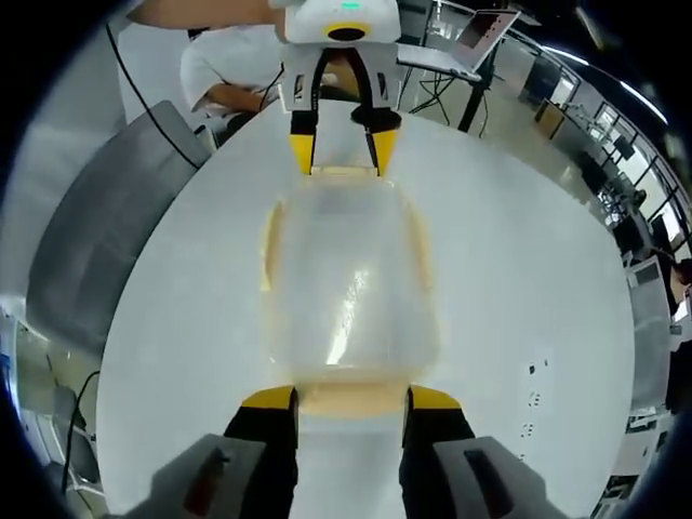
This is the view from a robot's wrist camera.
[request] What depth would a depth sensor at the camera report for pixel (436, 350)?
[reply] 217 mm
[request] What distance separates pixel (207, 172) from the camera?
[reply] 315 mm
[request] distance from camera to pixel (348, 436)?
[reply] 180 mm
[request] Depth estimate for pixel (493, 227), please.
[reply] 290 mm
